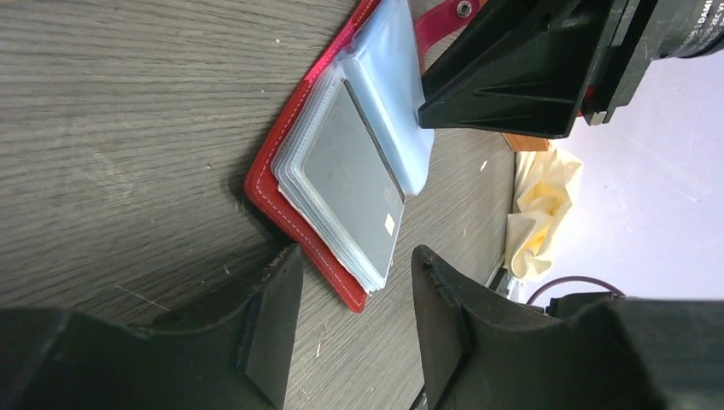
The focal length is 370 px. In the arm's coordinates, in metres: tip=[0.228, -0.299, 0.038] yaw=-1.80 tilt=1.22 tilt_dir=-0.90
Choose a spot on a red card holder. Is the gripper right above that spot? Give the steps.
Red card holder: pixel (259, 183)
Where the gripper would land: (336, 249)
Offset right in the image ~ -0.036 m
Offset up in the image ~ 0.027 m
Image right, in the arm's axes = (cos(yaw), sin(yaw)) = (cos(-1.80), sin(-1.80)) = (-0.227, -0.974)
Image up, in the arm's axes = (-sin(yaw), cos(yaw)) = (0.974, -0.227)
Move = offset right * image right + offset up * image up = -0.036 * (-0.227, -0.974) + 0.027 * (0.974, -0.227) = (0.034, 0.029) m
New position = tip + move = (0.228, -0.299) + (0.034, 0.029) = (0.262, -0.270) m
Length of the move = sqrt(0.034**2 + 0.029**2) = 0.045 m
Lined up (within 0.02 m)? 0.045 >= 0.02, so no
